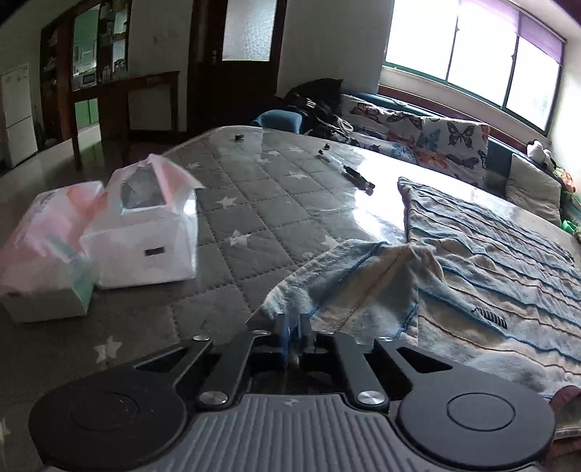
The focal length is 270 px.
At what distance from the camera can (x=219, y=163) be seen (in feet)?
1.264

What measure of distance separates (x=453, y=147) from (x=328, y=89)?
3.182ft

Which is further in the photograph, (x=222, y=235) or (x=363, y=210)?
(x=363, y=210)

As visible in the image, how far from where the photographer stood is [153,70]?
6.299ft

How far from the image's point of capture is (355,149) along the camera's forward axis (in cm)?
52.4

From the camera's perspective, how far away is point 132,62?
1.886 m

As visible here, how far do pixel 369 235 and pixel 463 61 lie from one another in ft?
9.575

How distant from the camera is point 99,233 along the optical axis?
0.150m

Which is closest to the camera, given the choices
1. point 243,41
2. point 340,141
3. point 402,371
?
point 402,371

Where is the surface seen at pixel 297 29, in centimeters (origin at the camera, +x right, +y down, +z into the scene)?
(4.1, -171.5, 152.4)

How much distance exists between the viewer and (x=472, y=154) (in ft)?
4.924

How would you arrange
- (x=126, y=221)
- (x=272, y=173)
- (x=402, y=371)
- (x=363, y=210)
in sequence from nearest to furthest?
1. (x=402, y=371)
2. (x=126, y=221)
3. (x=363, y=210)
4. (x=272, y=173)

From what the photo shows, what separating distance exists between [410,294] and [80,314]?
24.8 centimetres

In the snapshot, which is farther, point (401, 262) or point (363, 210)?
point (363, 210)

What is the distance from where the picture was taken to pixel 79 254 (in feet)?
0.475

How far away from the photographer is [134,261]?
0.563 feet

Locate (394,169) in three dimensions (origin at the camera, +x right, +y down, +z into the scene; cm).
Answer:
(19.3, -15.7, 46.2)

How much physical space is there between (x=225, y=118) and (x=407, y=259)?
2.522m

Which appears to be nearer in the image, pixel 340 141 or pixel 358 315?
pixel 358 315

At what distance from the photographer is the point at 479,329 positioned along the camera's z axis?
0.582ft

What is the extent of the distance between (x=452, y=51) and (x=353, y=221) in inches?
113.18

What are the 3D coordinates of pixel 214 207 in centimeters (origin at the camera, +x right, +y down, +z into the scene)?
(-8.6, -5.1, 28.5)

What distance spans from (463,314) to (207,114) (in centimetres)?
270.4
